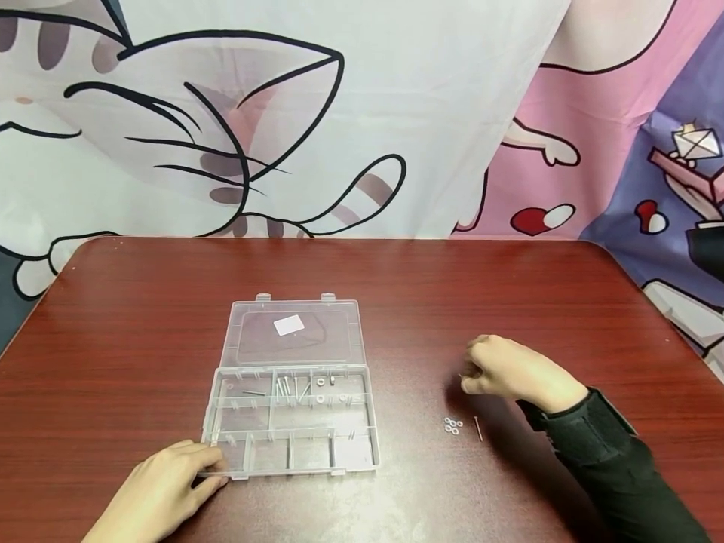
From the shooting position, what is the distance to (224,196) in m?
0.590

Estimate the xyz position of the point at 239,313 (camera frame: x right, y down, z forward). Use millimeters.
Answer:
(-188, 72, 537)

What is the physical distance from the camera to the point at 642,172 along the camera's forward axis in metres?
0.611

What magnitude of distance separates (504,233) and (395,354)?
372mm

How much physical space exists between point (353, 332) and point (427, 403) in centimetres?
14.6

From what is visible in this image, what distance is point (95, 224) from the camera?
593mm

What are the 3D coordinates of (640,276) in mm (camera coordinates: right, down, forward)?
(493, 10, 679)

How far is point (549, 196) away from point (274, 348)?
0.559m

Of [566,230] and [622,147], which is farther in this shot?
[566,230]

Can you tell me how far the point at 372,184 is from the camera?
1.981 feet

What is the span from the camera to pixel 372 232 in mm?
695

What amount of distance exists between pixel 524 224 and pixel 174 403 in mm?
673

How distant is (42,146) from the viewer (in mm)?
489

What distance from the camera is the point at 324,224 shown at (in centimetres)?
66.6

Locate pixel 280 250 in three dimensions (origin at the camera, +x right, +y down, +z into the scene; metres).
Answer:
(-0.155, -0.043, 0.670)

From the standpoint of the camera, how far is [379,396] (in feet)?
1.572

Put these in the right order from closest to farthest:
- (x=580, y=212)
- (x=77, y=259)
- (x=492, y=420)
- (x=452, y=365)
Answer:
(x=492, y=420) < (x=452, y=365) < (x=77, y=259) < (x=580, y=212)

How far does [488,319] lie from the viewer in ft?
1.923

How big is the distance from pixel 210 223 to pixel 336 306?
0.942 feet

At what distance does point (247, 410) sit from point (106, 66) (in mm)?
502

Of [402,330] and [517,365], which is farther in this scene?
[402,330]

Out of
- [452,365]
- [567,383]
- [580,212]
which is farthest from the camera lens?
[580,212]

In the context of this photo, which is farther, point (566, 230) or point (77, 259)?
point (566, 230)
